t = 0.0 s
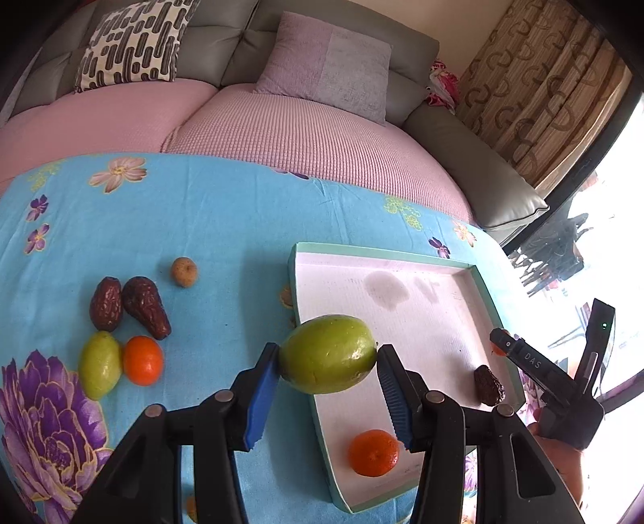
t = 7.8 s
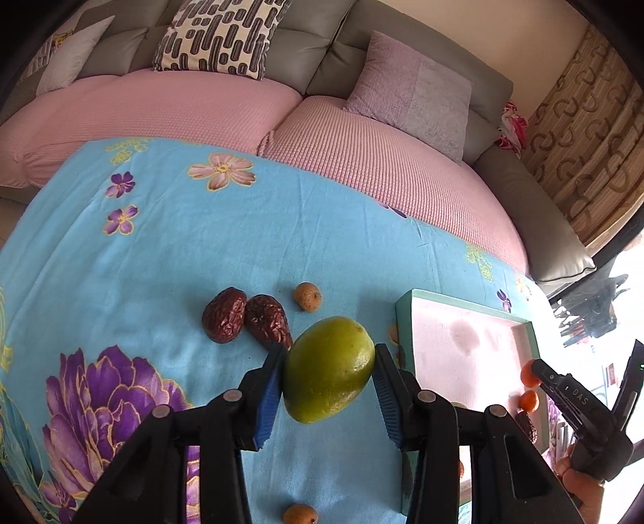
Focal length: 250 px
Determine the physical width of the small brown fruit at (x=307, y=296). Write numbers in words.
Three centimetres
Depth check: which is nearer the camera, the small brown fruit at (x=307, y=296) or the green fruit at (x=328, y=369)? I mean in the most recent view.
The green fruit
